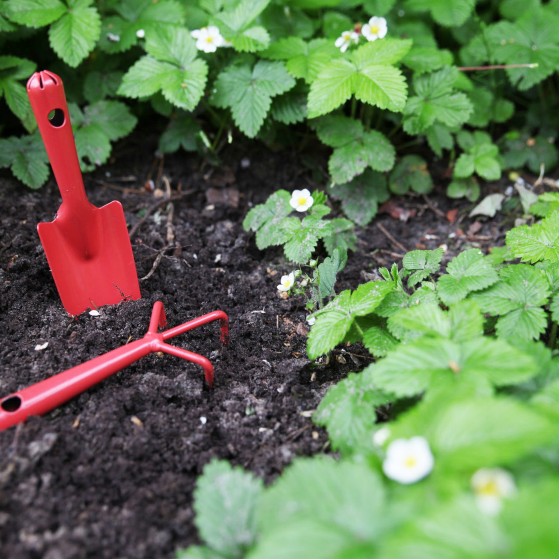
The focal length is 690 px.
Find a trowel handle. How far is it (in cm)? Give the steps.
Pixel: (57, 136)
Edges: (39, 72), (77, 209)
Size in the image = √((77 - 39)² + (209 - 72)²) = 142 px
Actual size ≈ 9.5 cm
Distance = focal length · actual size / size in the image = 690 · 9.5 / 142 = 46.2 cm
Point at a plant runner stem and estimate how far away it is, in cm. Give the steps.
Pixel: (497, 67)
Edges: (457, 69), (538, 65)
Size in the image = √((538 - 457)² + (69 - 65)²) = 81 px
Actual size ≈ 7.6 cm
Distance = focal length · actual size / size in the image = 690 · 7.6 / 81 = 64.7 cm
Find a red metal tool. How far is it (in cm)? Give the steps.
Pixel: (77, 221)
Edges: (39, 73), (103, 303)
Size in the image = √((103 - 39)² + (303 - 73)²) = 239 px
Actual size ≈ 17.4 cm
Distance = focal length · actual size / size in the image = 690 · 17.4 / 239 = 50.2 cm
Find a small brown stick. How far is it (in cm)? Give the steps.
Pixel: (169, 242)
Edges: (147, 279), (165, 177)
Size in the image = √((165 - 147)² + (279 - 177)²) = 104 px
Actual size ≈ 8.8 cm
Distance = focal length · actual size / size in the image = 690 · 8.8 / 104 = 58.4 cm
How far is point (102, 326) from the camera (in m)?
0.491
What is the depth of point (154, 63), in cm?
59.9
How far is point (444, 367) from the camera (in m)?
0.383
